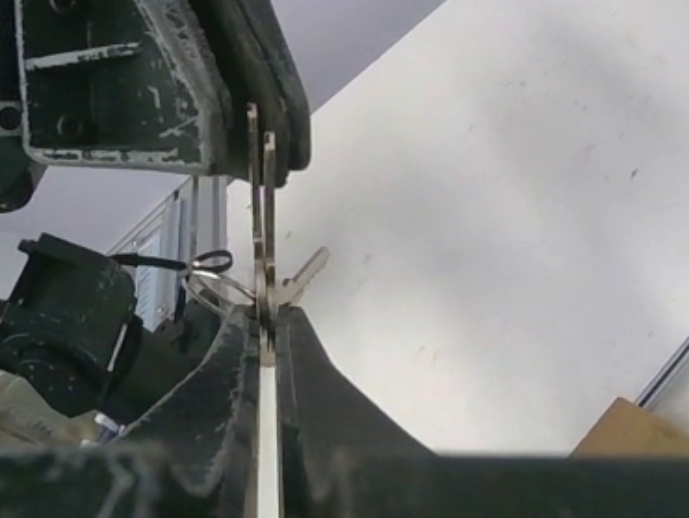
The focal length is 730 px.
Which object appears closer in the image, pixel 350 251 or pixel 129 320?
pixel 129 320

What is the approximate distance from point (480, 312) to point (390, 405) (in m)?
0.065

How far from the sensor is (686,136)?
0.347m

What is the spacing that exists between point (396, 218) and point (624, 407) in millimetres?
211

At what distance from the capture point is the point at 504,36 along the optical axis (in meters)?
0.497

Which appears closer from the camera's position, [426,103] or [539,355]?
[539,355]

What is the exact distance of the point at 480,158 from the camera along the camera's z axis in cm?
44.0

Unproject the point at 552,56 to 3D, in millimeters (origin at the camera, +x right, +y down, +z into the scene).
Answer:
(126, -124, 449)

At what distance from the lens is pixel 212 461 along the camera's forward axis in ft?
0.233

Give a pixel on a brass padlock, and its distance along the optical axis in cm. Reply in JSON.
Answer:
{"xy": [649, 429], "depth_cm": 26.4}

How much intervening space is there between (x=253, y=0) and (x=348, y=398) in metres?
0.083

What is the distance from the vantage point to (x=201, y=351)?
0.504 meters

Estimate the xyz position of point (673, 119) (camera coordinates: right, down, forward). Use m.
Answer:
(0.157, -0.067, 0.358)

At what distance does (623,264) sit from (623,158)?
0.209 ft

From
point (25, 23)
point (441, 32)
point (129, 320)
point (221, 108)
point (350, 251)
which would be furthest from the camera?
point (441, 32)

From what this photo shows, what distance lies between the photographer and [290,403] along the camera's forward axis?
0.093 meters

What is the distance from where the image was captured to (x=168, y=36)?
12.8cm

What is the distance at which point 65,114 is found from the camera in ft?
0.534
